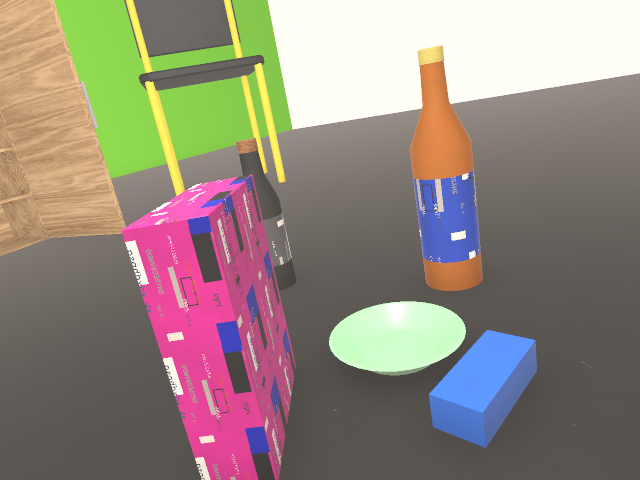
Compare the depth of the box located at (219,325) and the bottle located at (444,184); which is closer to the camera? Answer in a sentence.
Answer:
The box is closer to the camera.
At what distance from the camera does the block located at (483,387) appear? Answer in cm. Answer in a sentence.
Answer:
It's 35.4 cm away.
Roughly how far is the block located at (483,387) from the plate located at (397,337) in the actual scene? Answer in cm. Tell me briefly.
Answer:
15.3 cm or so.
